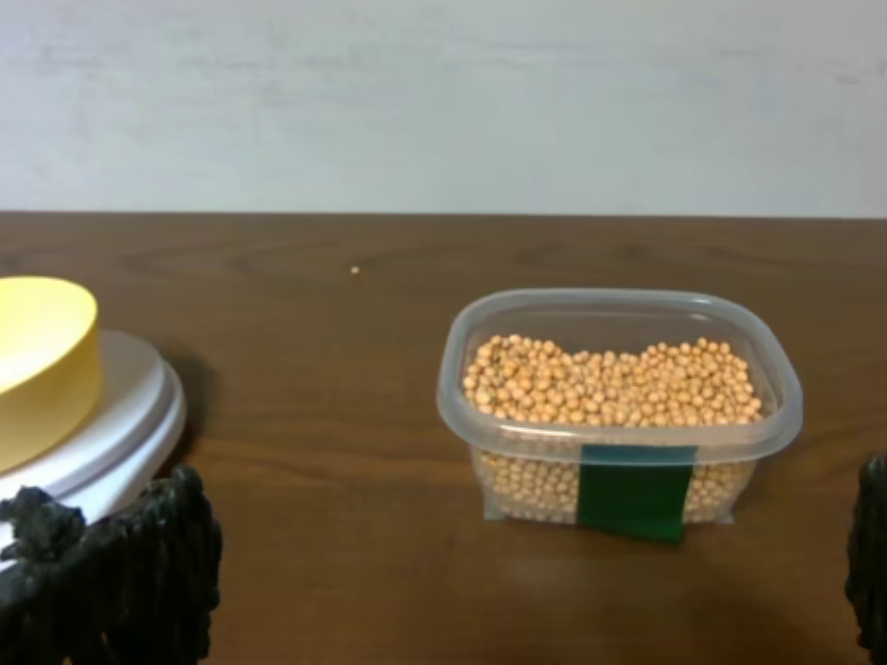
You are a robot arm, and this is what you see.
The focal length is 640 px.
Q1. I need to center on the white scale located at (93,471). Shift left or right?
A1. Left.

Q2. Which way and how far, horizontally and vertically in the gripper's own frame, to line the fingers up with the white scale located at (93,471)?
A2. Left: 7.5 inches, down: 4.4 inches.

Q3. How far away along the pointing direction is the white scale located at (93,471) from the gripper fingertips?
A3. 6.0 inches.

